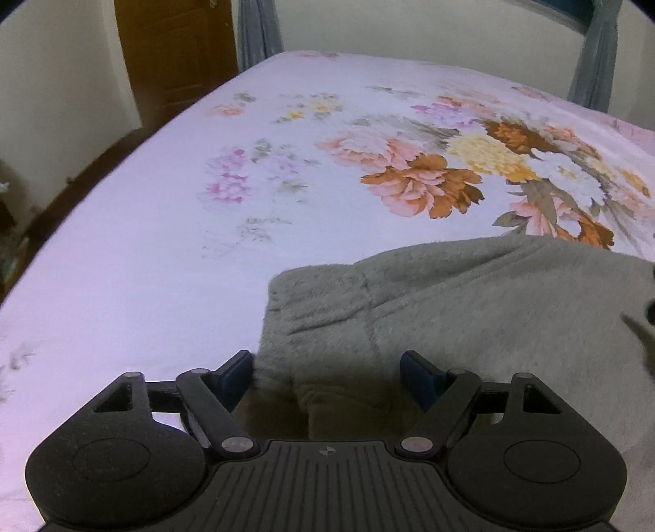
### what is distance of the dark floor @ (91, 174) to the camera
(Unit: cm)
About 140 centimetres

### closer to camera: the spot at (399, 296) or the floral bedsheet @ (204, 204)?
The spot at (399, 296)

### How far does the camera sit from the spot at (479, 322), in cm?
About 14 centimetres

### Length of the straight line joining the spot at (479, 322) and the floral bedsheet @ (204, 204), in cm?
About 22 centimetres

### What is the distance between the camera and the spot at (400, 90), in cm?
About 45 centimetres

